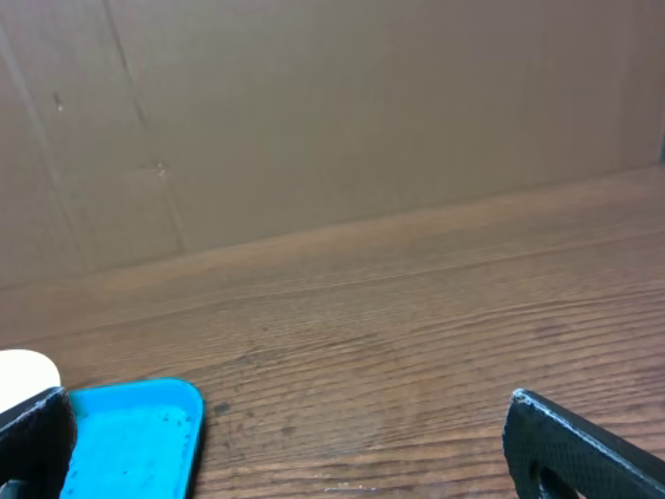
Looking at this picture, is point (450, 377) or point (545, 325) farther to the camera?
point (545, 325)

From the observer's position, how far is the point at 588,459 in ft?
0.24

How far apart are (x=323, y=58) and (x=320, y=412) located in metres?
0.41

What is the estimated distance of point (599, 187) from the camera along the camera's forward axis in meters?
0.60

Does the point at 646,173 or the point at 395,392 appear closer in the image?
the point at 395,392

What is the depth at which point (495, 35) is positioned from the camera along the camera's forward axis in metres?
0.56

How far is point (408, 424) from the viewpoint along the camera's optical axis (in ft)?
1.02

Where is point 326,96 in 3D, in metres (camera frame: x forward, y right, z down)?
(0.563, -0.009, -0.192)

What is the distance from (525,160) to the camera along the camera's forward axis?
2.065 feet

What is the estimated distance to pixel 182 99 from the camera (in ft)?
1.78

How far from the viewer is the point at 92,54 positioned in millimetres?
510

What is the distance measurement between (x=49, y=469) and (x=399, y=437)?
257 mm

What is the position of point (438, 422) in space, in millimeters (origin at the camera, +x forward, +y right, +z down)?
(311, 70, 116)

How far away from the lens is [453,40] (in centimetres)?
55.3

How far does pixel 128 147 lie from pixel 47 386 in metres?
0.33

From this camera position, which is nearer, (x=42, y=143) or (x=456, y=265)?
(x=456, y=265)

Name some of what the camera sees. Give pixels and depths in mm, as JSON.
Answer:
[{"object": "brown cardboard wall", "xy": [262, 125], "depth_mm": 569}]

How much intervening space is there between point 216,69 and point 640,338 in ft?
1.64
